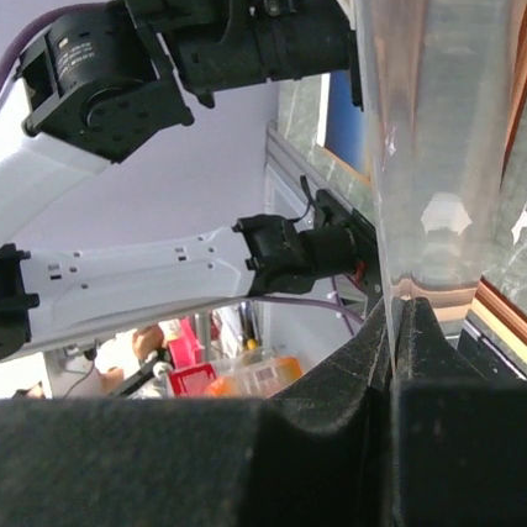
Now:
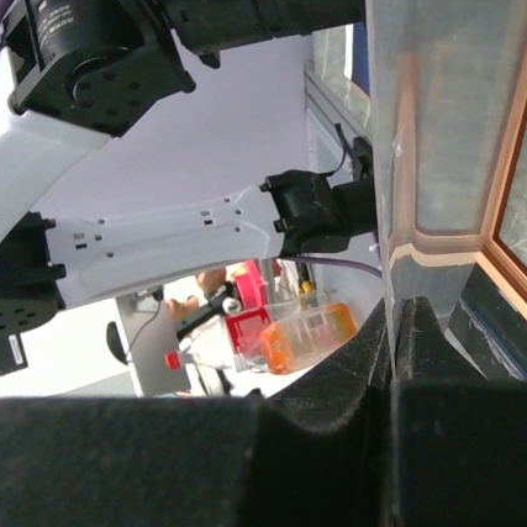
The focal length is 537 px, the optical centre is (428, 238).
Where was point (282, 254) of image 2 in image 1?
[249, 294]
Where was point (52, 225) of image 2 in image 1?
[27, 256]
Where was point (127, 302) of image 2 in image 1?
[55, 361]
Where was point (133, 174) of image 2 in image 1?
[88, 221]
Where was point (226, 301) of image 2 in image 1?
[157, 366]
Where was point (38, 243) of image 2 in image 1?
[12, 273]
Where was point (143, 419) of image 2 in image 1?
on the gripper
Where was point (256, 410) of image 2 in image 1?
on the gripper
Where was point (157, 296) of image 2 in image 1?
[89, 356]
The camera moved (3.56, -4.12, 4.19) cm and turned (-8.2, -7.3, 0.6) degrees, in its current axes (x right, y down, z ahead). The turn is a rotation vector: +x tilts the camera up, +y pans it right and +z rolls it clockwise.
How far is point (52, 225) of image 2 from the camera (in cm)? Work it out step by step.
Same point in image 1: (27, 256)
Lens distortion: small
Without the rotation = (27, 256) rotated by (8.2, 7.3, -0.6) degrees = (123, 184)
Disparity in x = 123 - 52 = 71 px
Pixels from centre = 123 - 428 = -305 px
Depth = (focal length * move right - pixels from centre * move ahead) / disparity = (537 * 3.56 - (-305) * 4.19) / 71 = (1911.72 - (-1277.95)) / 71 = 3189.67 / 71 = 44.9 cm
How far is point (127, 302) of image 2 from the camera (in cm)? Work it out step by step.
Same point in image 1: (55, 361)
Lens distortion: small
Without the rotation = (55, 361) rotated by (8.2, 7.3, -0.6) degrees = (156, 279)
Disparity in x = 156 - 127 = 29 px
Pixels from centre = 156 - 428 = -272 px
Depth = (focal length * move right - pixels from centre * move ahead) / disparity = (537 * 3.56 - (-272) * 4.19) / 29 = (1911.72 - (-1139.68)) / 29 = 3051.4 / 29 = 105.2 cm
